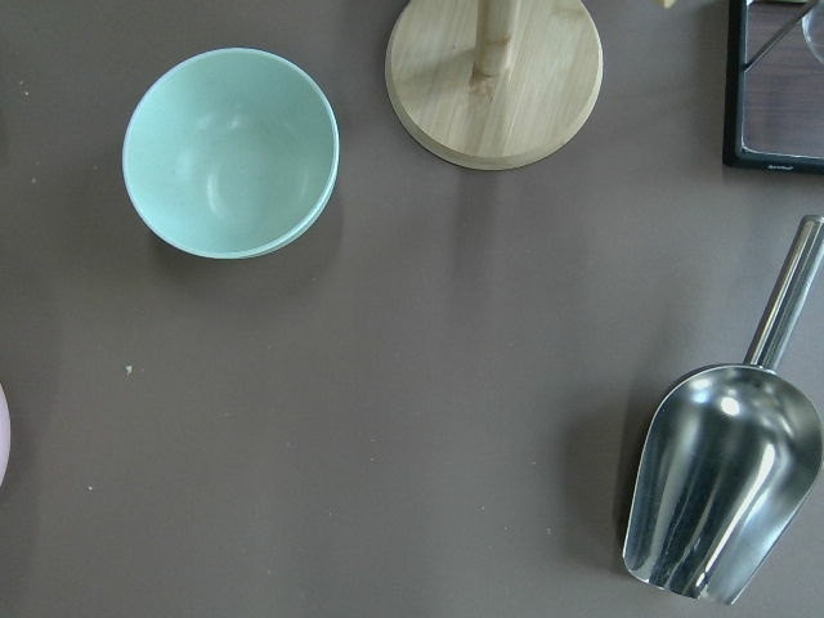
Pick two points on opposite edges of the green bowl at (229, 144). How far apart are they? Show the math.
Physical size: about 13.3 cm
Edge pixels: (122, 153), (337, 153)
Apparent size = 337 - 122 = 215 px
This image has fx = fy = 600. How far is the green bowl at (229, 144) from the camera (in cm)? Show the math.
Depth = focal length * physical size / apparent size = 600 * 13.3 / 215 = 37.1 cm
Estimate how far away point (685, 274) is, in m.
0.394
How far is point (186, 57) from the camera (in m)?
0.435
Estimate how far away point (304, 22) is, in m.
0.433
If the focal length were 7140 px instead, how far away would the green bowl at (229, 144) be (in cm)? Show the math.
Depth = focal length * physical size / apparent size = 7140 * 13.3 / 215 = 441.7 cm
